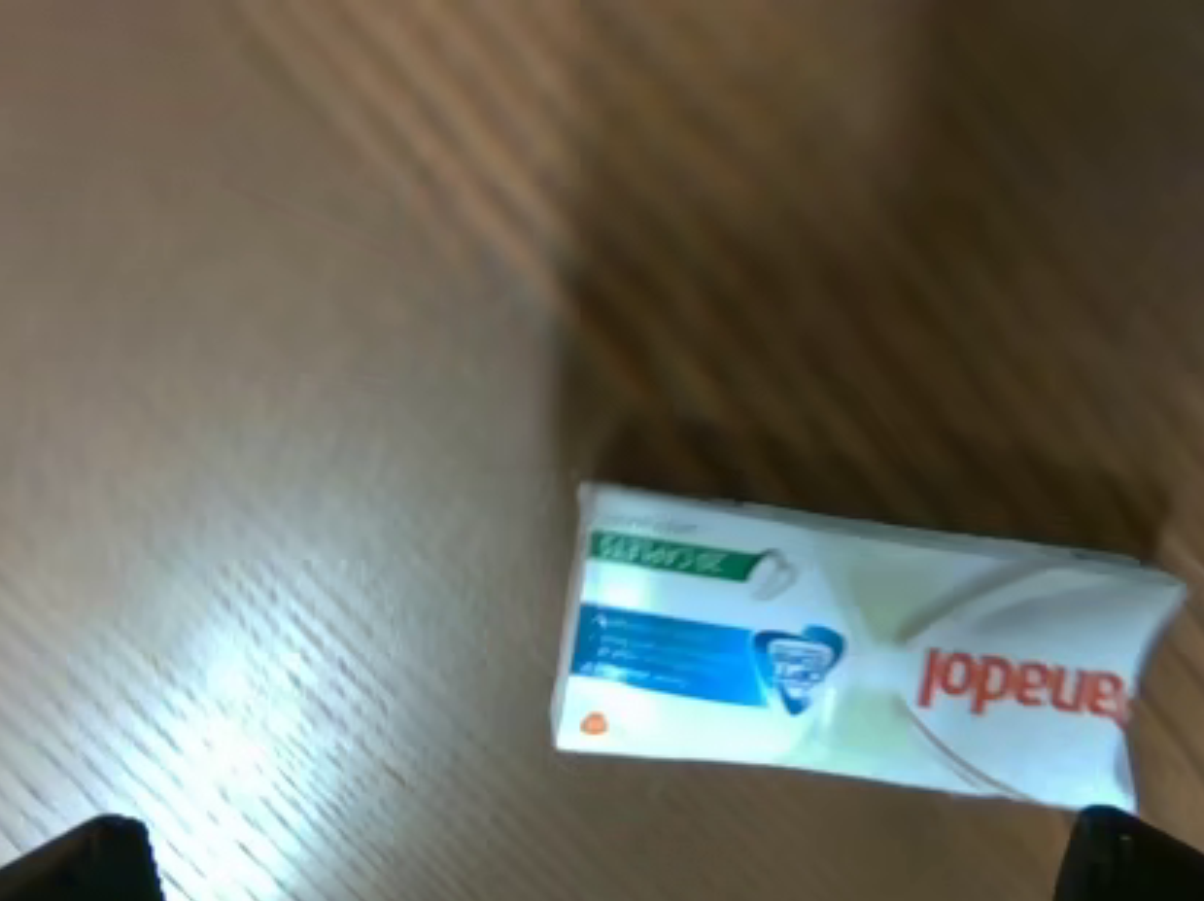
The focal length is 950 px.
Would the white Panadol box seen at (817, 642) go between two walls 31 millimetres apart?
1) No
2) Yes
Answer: 1
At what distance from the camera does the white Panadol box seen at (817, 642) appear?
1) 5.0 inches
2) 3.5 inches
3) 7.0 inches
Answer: 3
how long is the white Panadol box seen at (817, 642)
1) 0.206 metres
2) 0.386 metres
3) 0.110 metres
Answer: 3
